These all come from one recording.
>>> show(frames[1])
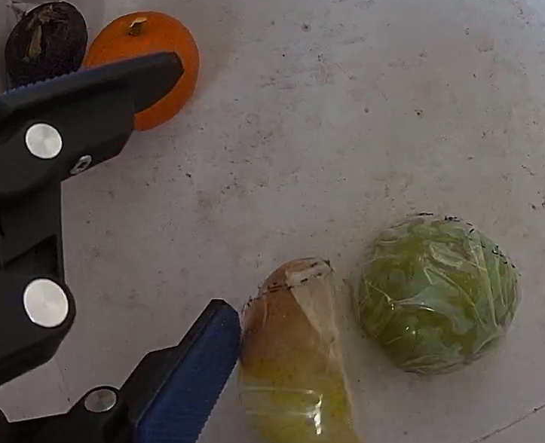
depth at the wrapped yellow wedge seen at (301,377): 10.9 cm.
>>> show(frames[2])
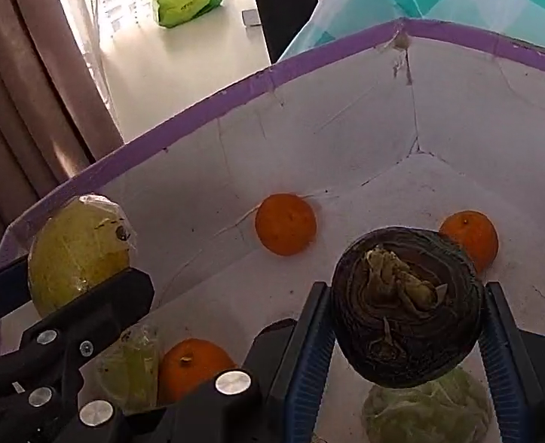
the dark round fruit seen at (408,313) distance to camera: 10.2 cm.
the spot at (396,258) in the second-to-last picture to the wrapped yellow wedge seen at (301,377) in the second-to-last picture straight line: 5.8 cm.
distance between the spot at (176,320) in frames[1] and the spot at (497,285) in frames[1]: 11.5 cm.
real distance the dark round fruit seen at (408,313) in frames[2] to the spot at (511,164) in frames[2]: 21.9 cm.
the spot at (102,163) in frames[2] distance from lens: 26.9 cm.
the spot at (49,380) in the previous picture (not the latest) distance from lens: 16.7 cm.
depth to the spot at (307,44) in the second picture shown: 31.7 cm.
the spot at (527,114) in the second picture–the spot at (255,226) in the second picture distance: 19.4 cm.
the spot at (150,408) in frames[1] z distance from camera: 8.3 cm.
